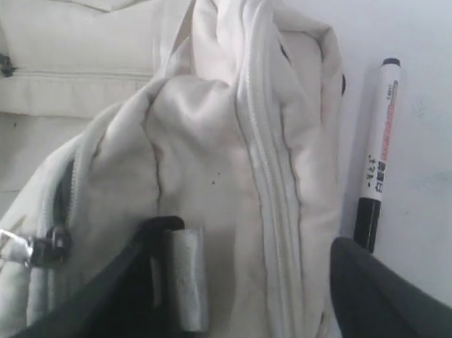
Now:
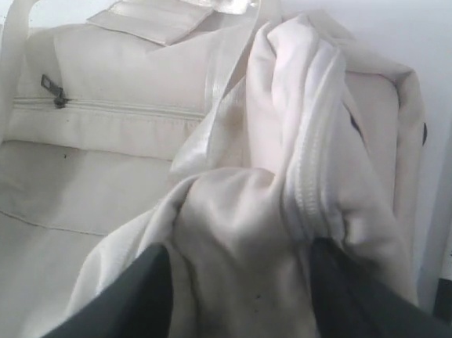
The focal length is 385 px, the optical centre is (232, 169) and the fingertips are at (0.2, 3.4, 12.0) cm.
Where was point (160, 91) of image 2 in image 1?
[109, 54]
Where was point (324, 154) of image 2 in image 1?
[266, 56]
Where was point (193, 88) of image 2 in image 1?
[141, 50]
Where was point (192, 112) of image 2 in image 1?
[141, 72]
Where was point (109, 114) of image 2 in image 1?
[58, 79]
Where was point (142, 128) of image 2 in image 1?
[93, 91]
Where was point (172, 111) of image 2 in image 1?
[122, 73]
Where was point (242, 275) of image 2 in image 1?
[203, 160]
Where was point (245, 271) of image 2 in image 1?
[206, 154]
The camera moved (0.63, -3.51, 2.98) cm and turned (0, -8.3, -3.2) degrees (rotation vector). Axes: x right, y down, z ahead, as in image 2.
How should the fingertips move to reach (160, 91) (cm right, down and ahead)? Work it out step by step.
Match in image 1: (109, 54)
Lens distortion: small
With the camera's turn undone = (109, 54) rotated by (0, 8.3, 3.2) degrees = (174, 53)
Disparity in y = 53 - 91 = -38 px
Pixels from centre = 53 - 169 = -116 px
Depth = (focal length * move down - pixels from centre * move ahead) / disparity = (385 * (-3.51) - (-116) * 2.98) / (-38) = (-1351.35 - (-345.68)) / (-38) = -1005.67 / (-38) = 26.5 cm
Right of the camera = (x - centre x) * depth / focal length = (160 - 232) * 26.5 / 385 = -5.0 cm
Down from the camera = (y - centre y) * depth / focal length = (91 - 169) * 26.5 / 385 = -5.4 cm
From the fingertips = (right, down, depth) - fingertips = (-5.0, -5.4, 26.5) - (0.2, 3.4, 12.0) = (-5.2, -8.8, 14.5) cm
Between the fingers? no
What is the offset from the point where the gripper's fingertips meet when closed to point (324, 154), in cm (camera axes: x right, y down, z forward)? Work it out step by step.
Match in image 1: (266, 56)
Lens distortion: small
With the camera's turn undone = (266, 56) rotated by (0, 8.3, 3.2) degrees = (330, 57)
Disparity in y = 57 - 154 = -97 px
Pixels from centre = 57 - 169 = -112 px
Depth = (focal length * move down - pixels from centre * move ahead) / disparity = (385 * (-3.51) - (-112) * 2.98) / (-97) = (-1351.35 - (-333.76)) / (-97) = -1017.59 / (-97) = 10.5 cm
Right of the camera = (x - centre x) * depth / focal length = (324 - 232) * 10.5 / 385 = 2.5 cm
Down from the camera = (y - centre y) * depth / focal length = (154 - 169) * 10.5 / 385 = -0.4 cm
From the fingertips = (right, down, depth) - fingertips = (2.5, -0.4, 10.5) - (0.2, 3.4, 12.0) = (2.3, -3.8, -1.5) cm
Between the fingers? no
